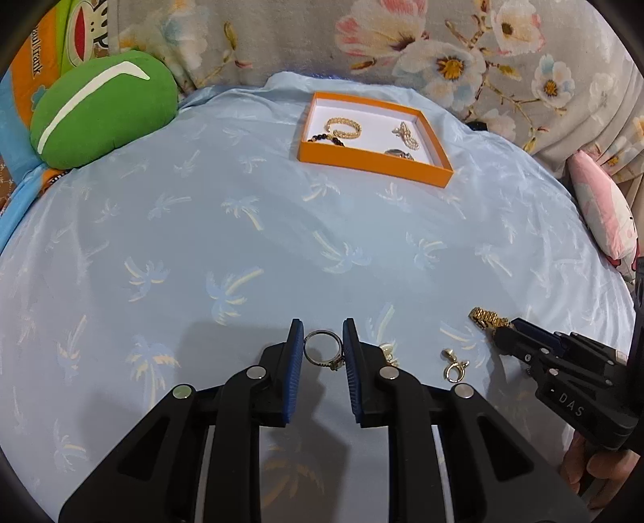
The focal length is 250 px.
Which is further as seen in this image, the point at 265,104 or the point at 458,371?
the point at 265,104

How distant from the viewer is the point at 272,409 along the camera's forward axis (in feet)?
0.204

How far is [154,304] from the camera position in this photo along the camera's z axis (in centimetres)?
14.9

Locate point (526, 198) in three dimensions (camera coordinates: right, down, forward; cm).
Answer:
(41.4, -12.7, 36.3)

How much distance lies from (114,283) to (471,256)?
336 mm

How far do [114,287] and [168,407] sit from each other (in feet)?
0.526

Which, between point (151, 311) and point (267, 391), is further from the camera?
point (151, 311)

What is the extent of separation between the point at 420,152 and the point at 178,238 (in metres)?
0.363

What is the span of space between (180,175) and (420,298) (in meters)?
0.290

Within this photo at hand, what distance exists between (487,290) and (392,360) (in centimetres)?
12.7

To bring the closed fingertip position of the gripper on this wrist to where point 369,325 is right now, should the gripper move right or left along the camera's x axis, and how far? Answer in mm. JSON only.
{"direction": "right", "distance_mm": 33}

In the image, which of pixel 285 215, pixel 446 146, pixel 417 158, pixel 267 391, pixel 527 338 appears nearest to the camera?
pixel 267 391

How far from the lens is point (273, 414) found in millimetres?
61

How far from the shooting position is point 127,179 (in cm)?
24.0

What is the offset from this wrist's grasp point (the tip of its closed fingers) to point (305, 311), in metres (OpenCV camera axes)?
(-0.011, -0.001, 0.034)

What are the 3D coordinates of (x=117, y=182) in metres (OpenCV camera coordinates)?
(-0.273, -0.105, 0.235)

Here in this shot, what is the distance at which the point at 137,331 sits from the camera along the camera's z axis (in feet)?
0.435

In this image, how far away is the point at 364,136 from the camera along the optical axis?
1.167ft

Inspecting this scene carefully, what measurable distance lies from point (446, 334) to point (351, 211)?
14.5 centimetres

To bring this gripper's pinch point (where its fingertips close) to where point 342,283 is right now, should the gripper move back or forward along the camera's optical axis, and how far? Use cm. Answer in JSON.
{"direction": "forward", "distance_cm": 5.3}

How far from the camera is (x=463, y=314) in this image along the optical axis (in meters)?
0.177

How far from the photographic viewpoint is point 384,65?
1.300 feet

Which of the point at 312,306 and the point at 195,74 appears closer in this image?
the point at 312,306

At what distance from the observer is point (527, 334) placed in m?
0.144

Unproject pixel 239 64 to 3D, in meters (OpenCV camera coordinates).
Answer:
(-0.178, -0.424, 0.387)

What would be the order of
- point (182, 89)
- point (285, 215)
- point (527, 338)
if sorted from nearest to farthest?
point (527, 338) < point (285, 215) < point (182, 89)

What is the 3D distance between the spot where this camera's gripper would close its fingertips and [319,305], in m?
0.039
